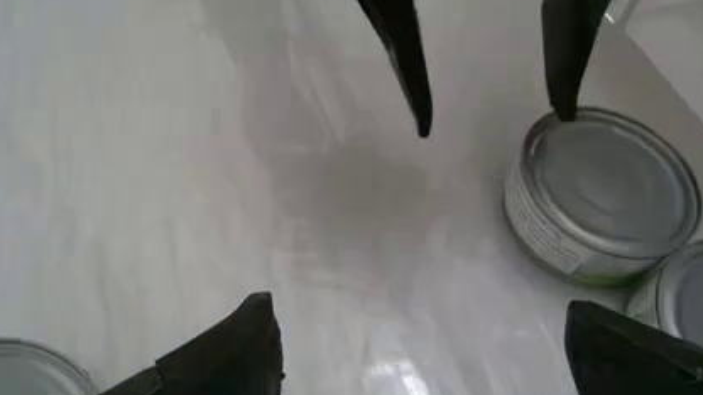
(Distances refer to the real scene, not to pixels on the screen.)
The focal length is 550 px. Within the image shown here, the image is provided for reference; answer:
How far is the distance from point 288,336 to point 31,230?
0.124 m

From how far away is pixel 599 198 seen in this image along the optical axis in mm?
236

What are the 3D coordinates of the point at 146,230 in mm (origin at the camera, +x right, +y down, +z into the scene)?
(-92, 15, 250)

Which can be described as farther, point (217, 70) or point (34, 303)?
point (217, 70)

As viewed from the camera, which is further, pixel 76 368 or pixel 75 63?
pixel 75 63

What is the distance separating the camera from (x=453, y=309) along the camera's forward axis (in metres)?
0.238

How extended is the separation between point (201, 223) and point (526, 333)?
154mm

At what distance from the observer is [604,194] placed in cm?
23.6

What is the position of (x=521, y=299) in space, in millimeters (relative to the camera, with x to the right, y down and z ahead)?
(77, 47, 243)

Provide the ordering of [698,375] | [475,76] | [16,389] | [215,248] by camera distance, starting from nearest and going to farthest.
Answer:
[698,375], [16,389], [215,248], [475,76]

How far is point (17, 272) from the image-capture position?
0.769ft

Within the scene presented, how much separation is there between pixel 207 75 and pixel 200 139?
46 millimetres

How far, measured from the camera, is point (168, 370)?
0.243 feet

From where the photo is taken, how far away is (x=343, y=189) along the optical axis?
271 millimetres

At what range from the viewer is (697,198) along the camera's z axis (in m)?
0.235

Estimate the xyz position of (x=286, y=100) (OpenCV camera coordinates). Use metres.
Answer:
(-0.035, -0.053, 0.303)

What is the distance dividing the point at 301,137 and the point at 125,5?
14.5 centimetres

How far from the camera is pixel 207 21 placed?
335 mm

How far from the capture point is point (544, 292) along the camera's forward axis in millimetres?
246

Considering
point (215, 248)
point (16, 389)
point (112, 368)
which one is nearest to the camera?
point (16, 389)

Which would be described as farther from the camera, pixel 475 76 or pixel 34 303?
pixel 475 76

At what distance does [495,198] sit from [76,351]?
20.0 cm

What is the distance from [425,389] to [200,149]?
0.522 feet
